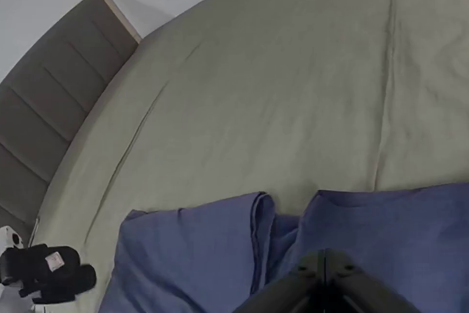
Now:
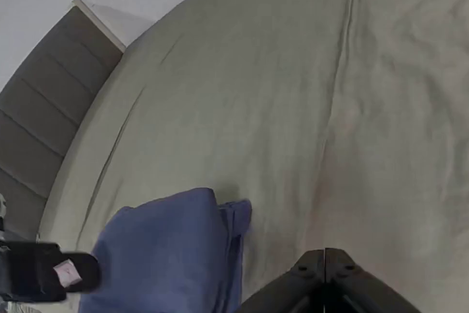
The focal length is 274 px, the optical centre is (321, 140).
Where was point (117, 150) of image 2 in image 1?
[135, 146]
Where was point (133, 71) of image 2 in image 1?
[152, 64]
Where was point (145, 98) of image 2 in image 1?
[167, 95]
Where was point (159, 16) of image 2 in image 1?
[179, 11]
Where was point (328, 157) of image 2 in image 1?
[377, 180]
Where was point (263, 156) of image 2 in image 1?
[308, 172]
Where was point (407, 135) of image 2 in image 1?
[451, 165]
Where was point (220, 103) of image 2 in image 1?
[257, 112]
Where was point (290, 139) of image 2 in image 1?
[336, 158]
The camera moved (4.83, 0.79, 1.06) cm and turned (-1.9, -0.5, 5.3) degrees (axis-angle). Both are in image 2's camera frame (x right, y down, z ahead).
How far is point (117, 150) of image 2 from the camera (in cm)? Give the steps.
Same point in image 1: (135, 146)
Lens distortion: too large to triangulate
Depth by eye ≈ 43.2 cm
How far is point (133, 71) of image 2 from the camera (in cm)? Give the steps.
Same point in image 1: (152, 64)
Lens distortion: too large to triangulate
Depth by eye ≈ 69.7 cm
